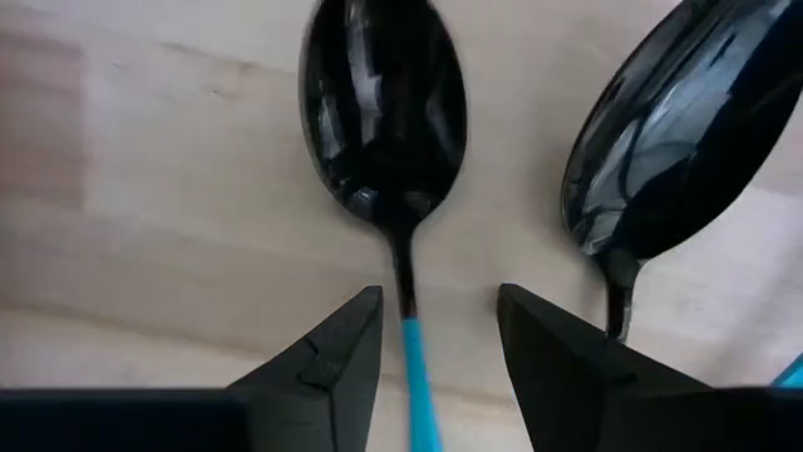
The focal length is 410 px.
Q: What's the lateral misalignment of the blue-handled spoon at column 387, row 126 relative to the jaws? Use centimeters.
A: 1.4 cm to the left.
